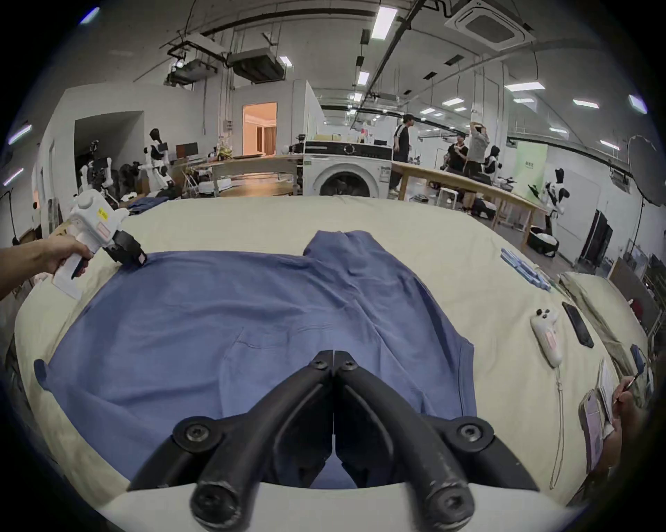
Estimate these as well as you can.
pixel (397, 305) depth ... 26.7 centimetres
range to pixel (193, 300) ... 24.9 centimetres
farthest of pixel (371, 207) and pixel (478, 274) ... Pixel (371, 207)
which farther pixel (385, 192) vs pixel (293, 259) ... Pixel (385, 192)
